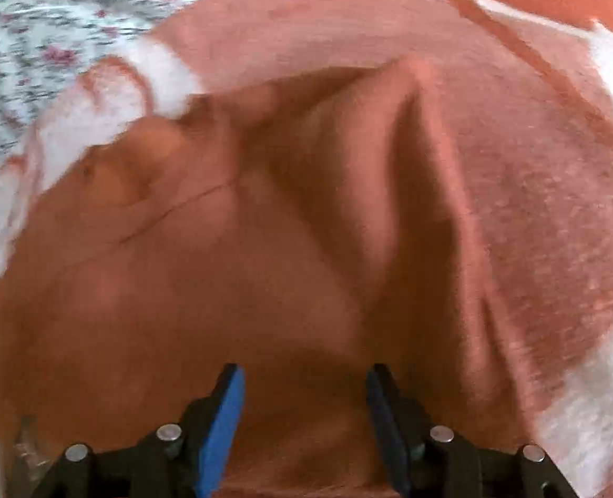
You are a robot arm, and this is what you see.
Prompt: What's the distance to point (321, 418) from the camera position in m? Number only.
Response: 0.117

Prompt: I need the actual distance from point (349, 56) to point (391, 156), not the on-screen one. [m] Number only.
Response: 0.107

Prompt: which is deeper point (72, 457) or point (391, 156)
Response: point (391, 156)

Prompt: At what distance from the camera does point (60, 128) appear in m? Number only.
Response: 0.295

Prompt: the depth at point (180, 47) in m? Number only.
Response: 0.252

Prompt: Could you estimate how far point (414, 143) is from the camera in m? Number only.
Response: 0.141

